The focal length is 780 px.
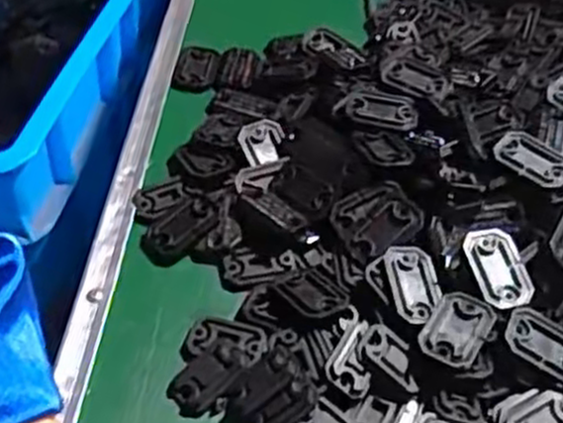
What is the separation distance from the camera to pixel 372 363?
36.8 cm

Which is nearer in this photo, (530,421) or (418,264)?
(530,421)

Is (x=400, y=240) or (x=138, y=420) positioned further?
(x=400, y=240)

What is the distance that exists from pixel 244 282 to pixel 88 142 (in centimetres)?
27.2

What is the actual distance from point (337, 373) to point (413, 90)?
0.191 metres

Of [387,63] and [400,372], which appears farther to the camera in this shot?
[387,63]

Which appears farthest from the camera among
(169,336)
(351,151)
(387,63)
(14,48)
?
(14,48)

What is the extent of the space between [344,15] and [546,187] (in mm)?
256

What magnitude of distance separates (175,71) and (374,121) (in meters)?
0.148

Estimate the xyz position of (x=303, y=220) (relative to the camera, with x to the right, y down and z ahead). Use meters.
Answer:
(0.012, 0.005, 0.422)

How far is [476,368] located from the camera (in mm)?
363

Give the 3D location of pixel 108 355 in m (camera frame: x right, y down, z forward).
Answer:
(-0.085, 0.070, 0.385)

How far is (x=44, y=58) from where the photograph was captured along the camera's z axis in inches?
33.80

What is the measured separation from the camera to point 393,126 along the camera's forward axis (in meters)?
0.450

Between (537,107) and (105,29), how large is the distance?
1.059ft

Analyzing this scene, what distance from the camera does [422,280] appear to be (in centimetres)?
39.5

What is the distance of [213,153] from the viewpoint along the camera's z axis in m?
0.462

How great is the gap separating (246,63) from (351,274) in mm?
193

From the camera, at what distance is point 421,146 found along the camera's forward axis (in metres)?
0.436

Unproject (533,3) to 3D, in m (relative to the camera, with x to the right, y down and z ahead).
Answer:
(0.174, -0.144, 0.541)

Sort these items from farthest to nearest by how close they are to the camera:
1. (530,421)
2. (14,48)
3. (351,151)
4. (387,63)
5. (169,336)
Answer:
1. (14,48)
2. (387,63)
3. (351,151)
4. (169,336)
5. (530,421)

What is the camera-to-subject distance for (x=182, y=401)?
36.4cm

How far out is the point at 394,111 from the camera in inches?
18.00
